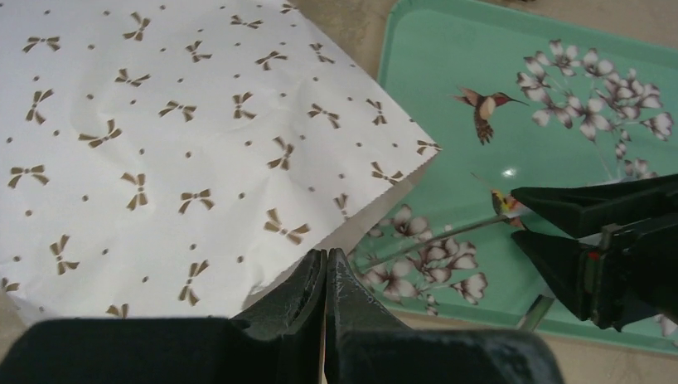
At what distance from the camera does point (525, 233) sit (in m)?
0.311

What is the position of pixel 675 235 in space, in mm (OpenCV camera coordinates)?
(197, 25, 203)

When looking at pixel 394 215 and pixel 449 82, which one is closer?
pixel 394 215

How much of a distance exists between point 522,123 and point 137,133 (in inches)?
13.28

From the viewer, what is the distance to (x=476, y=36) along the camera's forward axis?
36.4cm

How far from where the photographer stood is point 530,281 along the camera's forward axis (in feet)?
1.094

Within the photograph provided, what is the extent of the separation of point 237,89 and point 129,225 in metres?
0.087

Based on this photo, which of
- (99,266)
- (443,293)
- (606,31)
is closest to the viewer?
(99,266)

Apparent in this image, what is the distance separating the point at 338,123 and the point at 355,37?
0.637 feet

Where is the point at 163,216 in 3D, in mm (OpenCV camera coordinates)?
(-85, 12, 173)

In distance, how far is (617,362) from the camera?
0.335 meters

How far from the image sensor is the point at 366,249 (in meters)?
0.322

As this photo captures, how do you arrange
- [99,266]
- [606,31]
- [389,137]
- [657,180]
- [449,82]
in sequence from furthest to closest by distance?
[606,31], [449,82], [657,180], [389,137], [99,266]

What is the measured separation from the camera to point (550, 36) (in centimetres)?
37.1

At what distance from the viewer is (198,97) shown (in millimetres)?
190

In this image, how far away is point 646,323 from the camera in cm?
34.0

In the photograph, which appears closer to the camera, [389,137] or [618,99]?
[389,137]

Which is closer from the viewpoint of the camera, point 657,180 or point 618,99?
point 657,180

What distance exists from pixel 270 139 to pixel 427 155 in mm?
89

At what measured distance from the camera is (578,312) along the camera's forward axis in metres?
0.247

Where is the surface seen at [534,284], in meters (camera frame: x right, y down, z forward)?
(0.186, 0.089, 0.333)

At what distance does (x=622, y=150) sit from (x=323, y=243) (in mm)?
365

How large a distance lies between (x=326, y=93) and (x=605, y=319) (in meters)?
0.235
